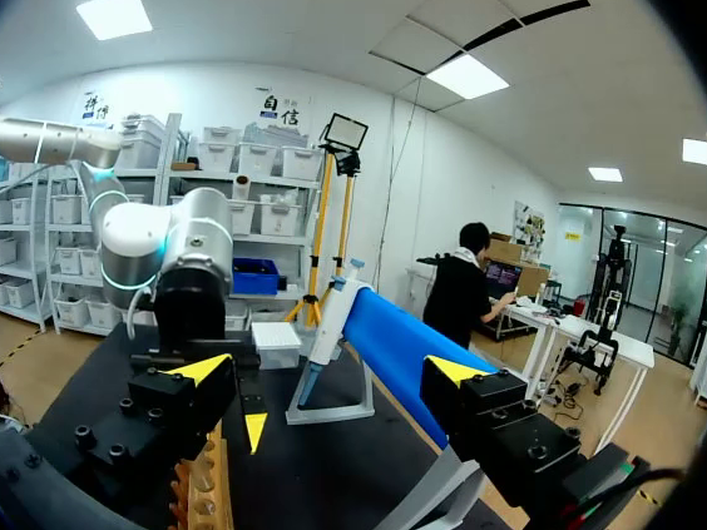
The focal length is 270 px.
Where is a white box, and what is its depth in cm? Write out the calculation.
Pixel: (301, 162)
Endpoints: (283, 161), (320, 165)
Apparent size = √((320 - 283)² + (165 - 161)²) = 37 px
Real size ≈ 26.3 cm
Depth = focal length × real size / apparent size = 270 × 26.3 / 37 = 191.9 cm
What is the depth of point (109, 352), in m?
0.456
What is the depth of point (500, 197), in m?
3.192
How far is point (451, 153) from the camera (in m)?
2.803
